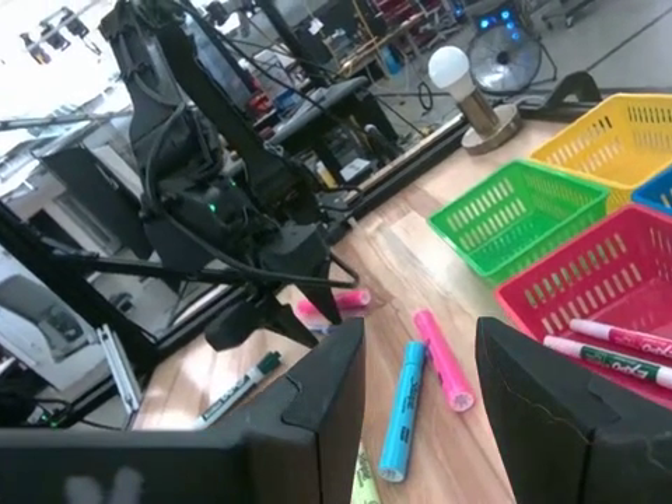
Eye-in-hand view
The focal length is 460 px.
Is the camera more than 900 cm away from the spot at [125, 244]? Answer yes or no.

No.

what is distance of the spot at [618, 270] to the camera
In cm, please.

29.7 cm.

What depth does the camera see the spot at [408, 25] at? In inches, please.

185.0 in.

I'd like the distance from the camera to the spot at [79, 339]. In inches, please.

128.8 in.

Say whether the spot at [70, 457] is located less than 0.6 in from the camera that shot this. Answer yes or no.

No.

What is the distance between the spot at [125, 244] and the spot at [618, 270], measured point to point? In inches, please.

164.0 in.

